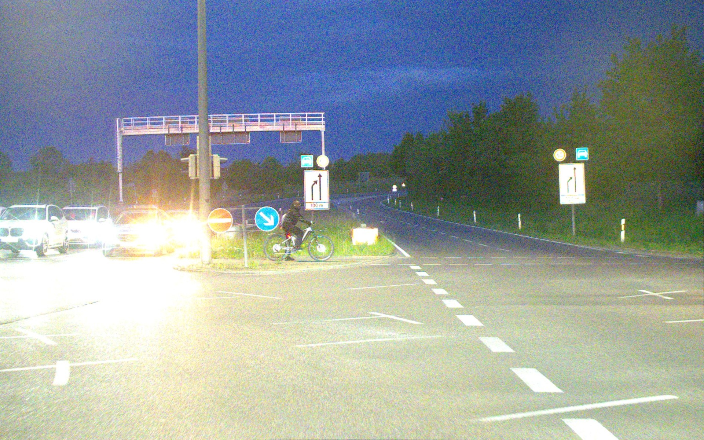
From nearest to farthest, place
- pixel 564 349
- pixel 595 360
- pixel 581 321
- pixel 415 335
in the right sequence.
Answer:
1. pixel 595 360
2. pixel 564 349
3. pixel 415 335
4. pixel 581 321

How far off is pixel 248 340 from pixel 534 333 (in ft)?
11.9

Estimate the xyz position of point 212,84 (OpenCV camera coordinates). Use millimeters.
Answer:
(-3575, -3392, 32757)

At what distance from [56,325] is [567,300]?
859 cm

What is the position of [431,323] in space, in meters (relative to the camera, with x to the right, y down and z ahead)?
(1.09, 1.44, 16.82)

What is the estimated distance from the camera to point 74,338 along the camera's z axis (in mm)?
14630

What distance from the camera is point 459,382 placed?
11.2 meters

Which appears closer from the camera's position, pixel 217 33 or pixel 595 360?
pixel 595 360

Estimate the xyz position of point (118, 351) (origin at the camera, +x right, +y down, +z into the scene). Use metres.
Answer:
(-2.47, 1.44, 13.43)

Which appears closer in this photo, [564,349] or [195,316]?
[564,349]

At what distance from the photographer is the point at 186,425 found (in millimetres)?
8896

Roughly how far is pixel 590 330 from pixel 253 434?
8419 mm

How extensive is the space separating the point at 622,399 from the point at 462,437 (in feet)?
7.47

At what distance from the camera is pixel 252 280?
85.6ft

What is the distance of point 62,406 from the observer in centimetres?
972

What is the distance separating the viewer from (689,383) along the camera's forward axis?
11.2 m

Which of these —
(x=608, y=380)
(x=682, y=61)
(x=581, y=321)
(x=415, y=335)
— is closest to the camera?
(x=608, y=380)

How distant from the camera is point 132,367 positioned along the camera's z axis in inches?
477

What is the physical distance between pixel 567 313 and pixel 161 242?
23012 mm

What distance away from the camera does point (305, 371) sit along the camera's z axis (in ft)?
39.4

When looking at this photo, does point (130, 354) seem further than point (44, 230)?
No

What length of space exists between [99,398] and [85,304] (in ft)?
32.3

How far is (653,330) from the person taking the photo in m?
15.9
